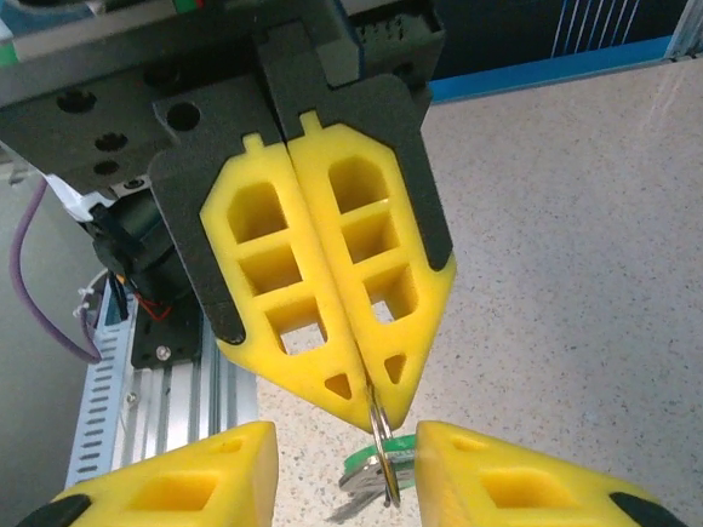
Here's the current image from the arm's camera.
- how far away is the point at (443, 196) from the camera in this shot
Give it in millimeters. Roughly is fine. Tell me briefly.
- The depth is 570 millimetres.
- Estimate the distance from the camera to the point at (50, 356). Give it in millimeters. Roughly is fine. Tell me briefly.
- I'd estimate 489 millimetres.
- Compute the norm of the vector from the point at (102, 18) to the point at (443, 196). Give it in millimeters. Roughly is fine. Tell me briefly.
- Just about 509 millimetres.
- Report the depth value at the point at (497, 280). Give it in millimeters. Roughly is fine. Tell me briefly.
- 491 millimetres.
- For this image, determine the depth of the point at (156, 143). Give it in millimeters. Roughly is fine. Tell me briefly.
- Close to 108 millimetres.
- Guess how far the point at (89, 79) is from the lens. Give it in millimeters. Roughly is fine. Tell me briefly.
- I'd say 84 millimetres.
- Determine whether the point at (245, 374) is positioned at a distance of less than 190 millimetres from the camera.
- Nope.
